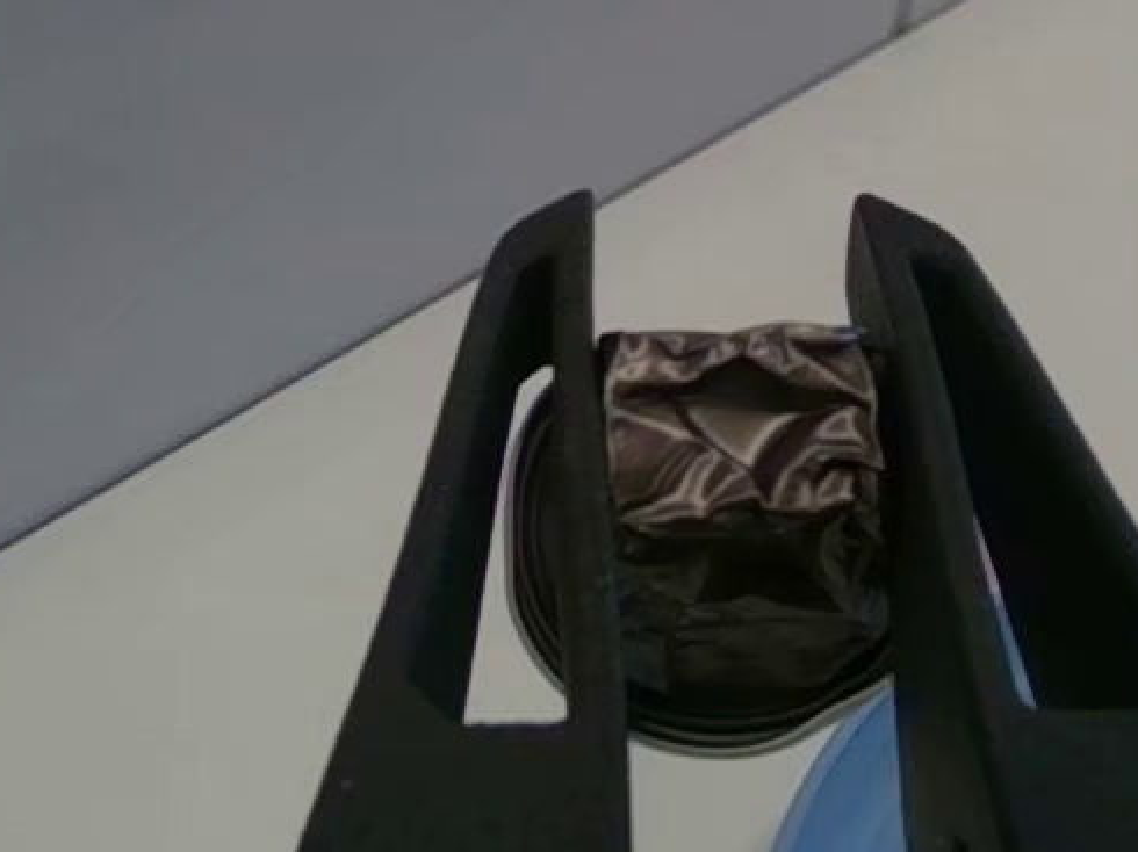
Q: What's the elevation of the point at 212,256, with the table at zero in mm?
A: 51 millimeters.
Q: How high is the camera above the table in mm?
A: 284 millimeters.
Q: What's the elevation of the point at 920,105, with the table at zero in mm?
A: 0 millimeters.
